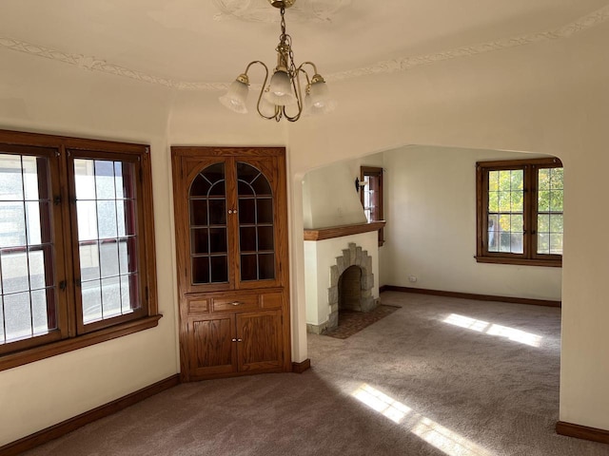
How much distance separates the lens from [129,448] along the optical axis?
3289 millimetres

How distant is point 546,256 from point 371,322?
289cm

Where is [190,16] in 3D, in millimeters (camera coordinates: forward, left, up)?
(2643, 644, 1200)

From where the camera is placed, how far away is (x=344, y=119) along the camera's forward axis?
4.21m

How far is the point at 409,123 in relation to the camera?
153 inches

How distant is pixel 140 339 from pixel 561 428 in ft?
11.2

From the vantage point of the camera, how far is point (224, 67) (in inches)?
142

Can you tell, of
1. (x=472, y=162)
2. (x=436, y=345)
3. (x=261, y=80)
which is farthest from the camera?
(x=472, y=162)

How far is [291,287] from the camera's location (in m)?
4.64

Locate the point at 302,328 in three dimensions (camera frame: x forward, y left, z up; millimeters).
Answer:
(4688, 24, -1009)

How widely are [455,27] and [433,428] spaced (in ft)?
9.21

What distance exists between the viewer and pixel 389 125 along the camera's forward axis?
13.1ft

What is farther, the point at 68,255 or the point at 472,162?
the point at 472,162

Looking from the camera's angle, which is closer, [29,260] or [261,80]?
[29,260]

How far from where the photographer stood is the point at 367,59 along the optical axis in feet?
11.3

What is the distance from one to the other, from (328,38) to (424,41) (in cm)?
64

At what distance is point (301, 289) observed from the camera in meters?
4.68

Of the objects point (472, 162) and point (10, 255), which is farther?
point (472, 162)

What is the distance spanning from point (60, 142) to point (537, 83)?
137 inches

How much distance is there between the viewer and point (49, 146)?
3412mm

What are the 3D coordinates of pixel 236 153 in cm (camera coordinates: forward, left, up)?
(441, 64, 71)

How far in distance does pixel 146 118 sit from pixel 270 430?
277 centimetres

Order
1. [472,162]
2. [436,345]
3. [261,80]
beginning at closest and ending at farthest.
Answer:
[261,80]
[436,345]
[472,162]
